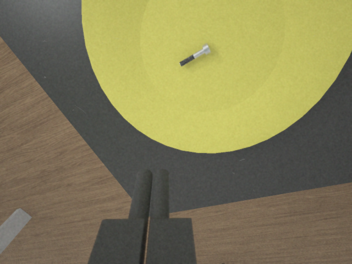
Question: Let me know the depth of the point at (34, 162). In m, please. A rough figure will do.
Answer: Approx. 1.46m

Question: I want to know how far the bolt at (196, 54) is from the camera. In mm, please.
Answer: Approx. 193mm

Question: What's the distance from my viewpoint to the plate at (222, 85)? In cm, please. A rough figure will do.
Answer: Approx. 22cm

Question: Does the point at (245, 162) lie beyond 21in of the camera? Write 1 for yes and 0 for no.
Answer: 0

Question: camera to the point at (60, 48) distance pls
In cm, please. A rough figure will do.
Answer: Approx. 22cm

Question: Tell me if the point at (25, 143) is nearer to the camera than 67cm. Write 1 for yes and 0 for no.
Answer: 0

